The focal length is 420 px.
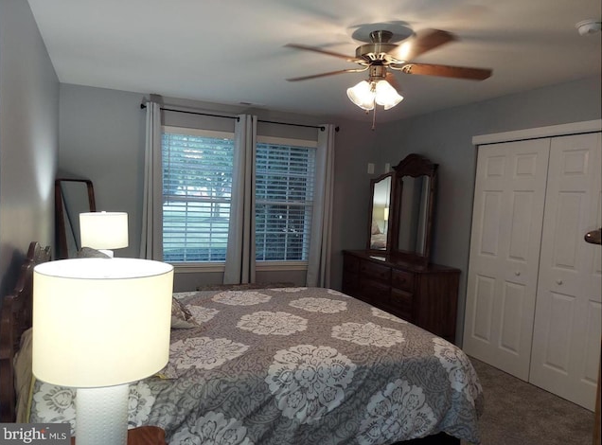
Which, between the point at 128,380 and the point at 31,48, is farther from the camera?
the point at 31,48

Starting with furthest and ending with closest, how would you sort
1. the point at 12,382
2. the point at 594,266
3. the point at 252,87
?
the point at 252,87, the point at 594,266, the point at 12,382

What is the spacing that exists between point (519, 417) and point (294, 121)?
3455mm

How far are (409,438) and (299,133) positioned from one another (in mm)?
3473

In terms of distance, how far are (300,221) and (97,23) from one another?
3.03 meters

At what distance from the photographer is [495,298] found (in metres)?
3.70

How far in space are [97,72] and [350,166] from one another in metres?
2.84

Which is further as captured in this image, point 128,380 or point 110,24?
point 110,24

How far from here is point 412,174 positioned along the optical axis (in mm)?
4438

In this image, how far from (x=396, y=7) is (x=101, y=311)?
1.88 m

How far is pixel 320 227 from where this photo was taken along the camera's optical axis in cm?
480

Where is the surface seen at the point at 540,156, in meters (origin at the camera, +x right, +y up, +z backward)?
(1.88, 0.52, -3.34)

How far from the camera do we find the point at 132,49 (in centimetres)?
281

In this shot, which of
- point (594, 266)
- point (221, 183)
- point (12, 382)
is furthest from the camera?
point (221, 183)

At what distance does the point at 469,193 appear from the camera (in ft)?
13.0

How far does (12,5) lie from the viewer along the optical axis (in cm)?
175

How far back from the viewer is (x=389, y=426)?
1988mm

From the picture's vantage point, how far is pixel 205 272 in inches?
178

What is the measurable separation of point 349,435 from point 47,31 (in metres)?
2.79

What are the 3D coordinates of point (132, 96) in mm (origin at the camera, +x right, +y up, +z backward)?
(-1618, 1217, -4095)

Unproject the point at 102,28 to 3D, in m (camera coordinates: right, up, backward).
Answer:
(-1.15, 1.12, -2.46)

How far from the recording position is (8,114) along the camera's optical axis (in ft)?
5.55

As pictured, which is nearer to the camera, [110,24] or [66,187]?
[110,24]
